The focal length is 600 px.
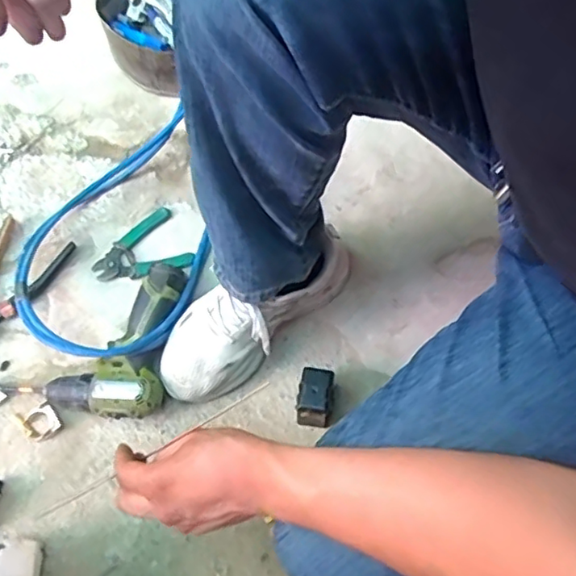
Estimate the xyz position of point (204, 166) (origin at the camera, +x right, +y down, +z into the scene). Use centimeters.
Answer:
(-7.0, -10.1, 49.7)

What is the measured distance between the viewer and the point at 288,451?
0.445 metres

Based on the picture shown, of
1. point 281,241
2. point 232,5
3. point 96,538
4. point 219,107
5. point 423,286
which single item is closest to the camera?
point 232,5

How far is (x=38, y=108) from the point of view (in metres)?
0.876

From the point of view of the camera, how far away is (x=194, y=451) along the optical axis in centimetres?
46.2

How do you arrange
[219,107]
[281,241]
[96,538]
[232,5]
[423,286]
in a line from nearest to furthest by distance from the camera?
1. [232,5]
2. [219,107]
3. [281,241]
4. [96,538]
5. [423,286]

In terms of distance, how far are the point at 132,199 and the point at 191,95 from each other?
1.361 ft

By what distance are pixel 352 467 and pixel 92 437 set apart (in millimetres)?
424

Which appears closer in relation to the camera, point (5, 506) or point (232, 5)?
point (232, 5)

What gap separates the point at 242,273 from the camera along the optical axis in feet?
1.981

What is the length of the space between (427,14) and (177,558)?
0.594 m

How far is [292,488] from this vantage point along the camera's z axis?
427 millimetres

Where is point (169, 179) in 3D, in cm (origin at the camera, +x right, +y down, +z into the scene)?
(-17.2, -15.7, 86.3)

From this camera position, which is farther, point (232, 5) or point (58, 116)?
point (58, 116)

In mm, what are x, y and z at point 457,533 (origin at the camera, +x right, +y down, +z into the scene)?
(99, 143, 347)

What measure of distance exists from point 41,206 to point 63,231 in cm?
6.5

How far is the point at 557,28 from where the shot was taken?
0.840 feet

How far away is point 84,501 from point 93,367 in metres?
0.156

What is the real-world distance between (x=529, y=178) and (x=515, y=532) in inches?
7.54

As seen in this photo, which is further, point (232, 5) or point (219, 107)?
point (219, 107)

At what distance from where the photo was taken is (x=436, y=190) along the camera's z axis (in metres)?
0.841

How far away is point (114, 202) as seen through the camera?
2.712 ft

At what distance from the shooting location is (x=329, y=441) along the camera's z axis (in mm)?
512
